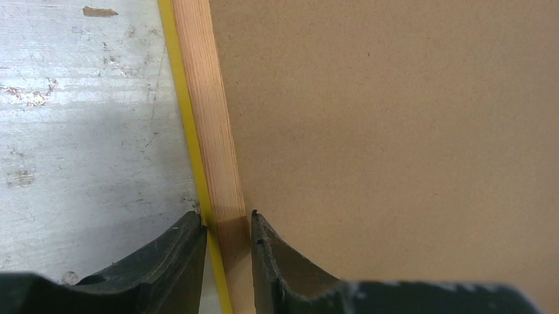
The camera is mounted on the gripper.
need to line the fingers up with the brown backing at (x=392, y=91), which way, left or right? right
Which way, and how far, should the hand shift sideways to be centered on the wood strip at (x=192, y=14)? left: 1.3 centimetres
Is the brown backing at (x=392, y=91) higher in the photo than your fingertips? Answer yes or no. yes
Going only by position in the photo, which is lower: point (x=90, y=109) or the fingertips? the fingertips
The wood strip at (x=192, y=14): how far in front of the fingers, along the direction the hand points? 5.2 centimetres
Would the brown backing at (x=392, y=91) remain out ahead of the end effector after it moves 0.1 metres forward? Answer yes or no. no
